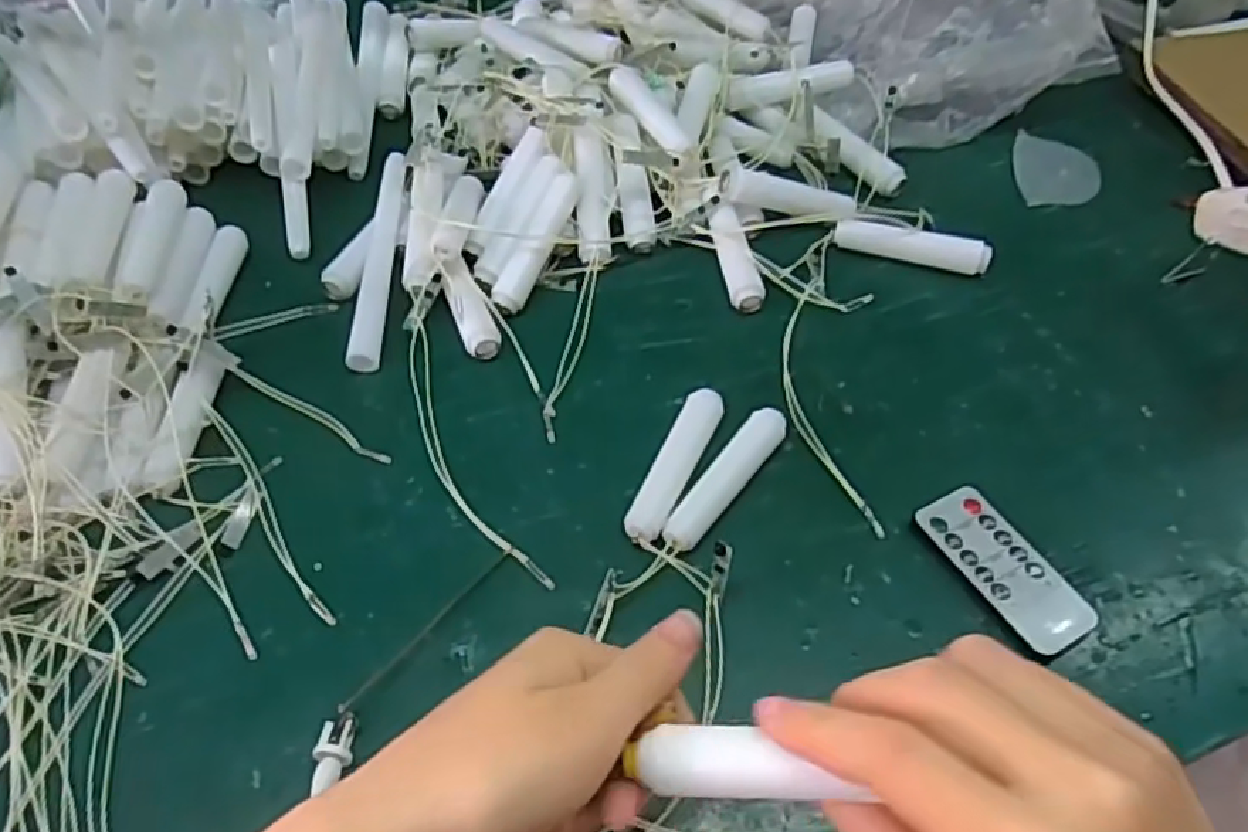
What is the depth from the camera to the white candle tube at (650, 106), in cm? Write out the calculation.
Edge pixels: (612, 69), (684, 153)
Physical span across the view ≈ 6.8 cm
Apparent span = √((684 - 612)² + (153 - 69)²) = 111 px
Focal length ≈ 870 px
Depth = focal length × physical span / apparent span = 870 × 6.8 / 111 = 53.3 cm
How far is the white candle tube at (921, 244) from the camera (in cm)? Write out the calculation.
Edge pixels: (833, 231), (991, 261)
Physical span across the view ≈ 9.6 cm
Apparent span = √((991 - 833)² + (261 - 231)²) = 161 px
Depth = focal length × physical span / apparent span = 870 × 9.6 / 161 = 51.9 cm
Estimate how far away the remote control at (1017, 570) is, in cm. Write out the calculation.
Edge pixels: (937, 500), (1076, 642)
Physical span across the view ≈ 9.0 cm
Apparent span = √((1076 - 937)² + (642 - 500)²) = 199 px
Depth = focal length × physical span / apparent span = 870 × 9.0 / 199 = 39.3 cm
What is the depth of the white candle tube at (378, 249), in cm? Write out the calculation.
Edge pixels: (394, 151), (361, 373)
Physical span across the view ≈ 12.8 cm
Apparent span = √((394 - 361)² + (373 - 151)²) = 224 px
Depth = focal length × physical span / apparent span = 870 × 12.8 / 224 = 49.7 cm
